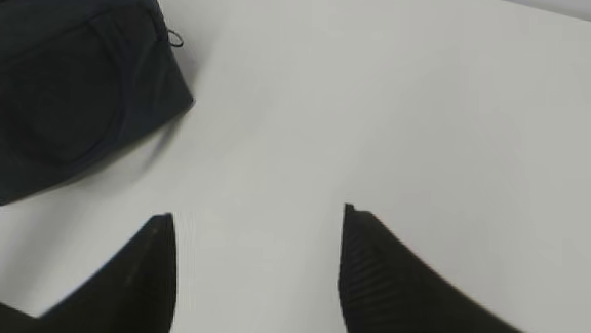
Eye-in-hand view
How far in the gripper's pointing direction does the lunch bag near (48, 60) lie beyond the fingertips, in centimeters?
30.5cm

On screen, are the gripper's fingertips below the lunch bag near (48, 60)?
yes

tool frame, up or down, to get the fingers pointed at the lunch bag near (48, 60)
down

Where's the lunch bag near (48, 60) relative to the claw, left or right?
left

